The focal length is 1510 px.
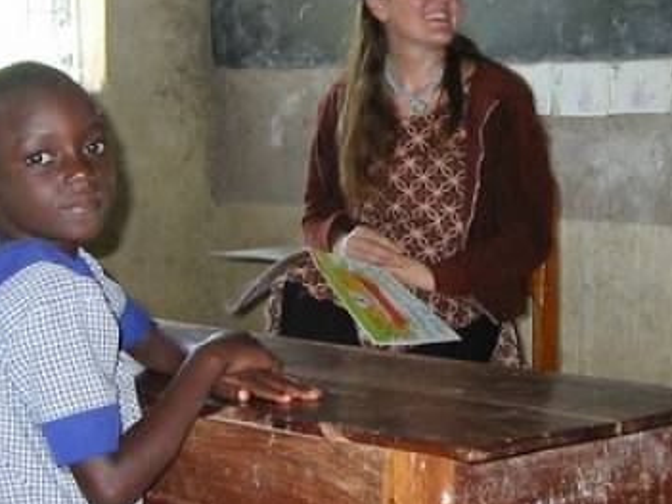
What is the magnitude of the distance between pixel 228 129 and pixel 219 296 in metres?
0.72

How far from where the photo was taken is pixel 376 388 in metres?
1.93

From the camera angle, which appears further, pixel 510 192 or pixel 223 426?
pixel 510 192

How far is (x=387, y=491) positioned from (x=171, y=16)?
5.02 meters

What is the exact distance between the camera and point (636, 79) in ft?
15.8

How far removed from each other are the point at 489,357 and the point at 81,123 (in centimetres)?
148

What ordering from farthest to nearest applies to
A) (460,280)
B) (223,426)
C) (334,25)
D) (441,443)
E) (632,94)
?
(334,25)
(632,94)
(460,280)
(223,426)
(441,443)

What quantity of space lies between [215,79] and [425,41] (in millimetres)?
3477

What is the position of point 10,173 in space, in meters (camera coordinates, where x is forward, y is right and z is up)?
(1.78, -0.38, 0.09)

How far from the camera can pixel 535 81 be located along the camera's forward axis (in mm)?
5164

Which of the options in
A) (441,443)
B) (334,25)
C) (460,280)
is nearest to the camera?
(441,443)

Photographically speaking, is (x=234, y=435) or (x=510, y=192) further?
(x=510, y=192)

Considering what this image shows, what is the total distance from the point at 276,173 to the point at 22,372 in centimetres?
468

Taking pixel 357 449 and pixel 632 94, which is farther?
pixel 632 94

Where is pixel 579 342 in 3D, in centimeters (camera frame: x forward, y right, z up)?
(507, 82, -30)

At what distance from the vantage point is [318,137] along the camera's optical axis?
334 centimetres

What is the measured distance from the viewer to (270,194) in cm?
634

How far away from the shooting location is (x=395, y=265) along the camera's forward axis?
120 inches

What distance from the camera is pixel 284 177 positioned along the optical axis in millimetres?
6256

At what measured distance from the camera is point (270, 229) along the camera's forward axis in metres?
6.37

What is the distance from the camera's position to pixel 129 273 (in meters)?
6.36

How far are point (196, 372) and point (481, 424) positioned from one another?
322 mm

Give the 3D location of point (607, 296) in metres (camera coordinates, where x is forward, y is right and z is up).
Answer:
(4.99, 0.90, -0.15)
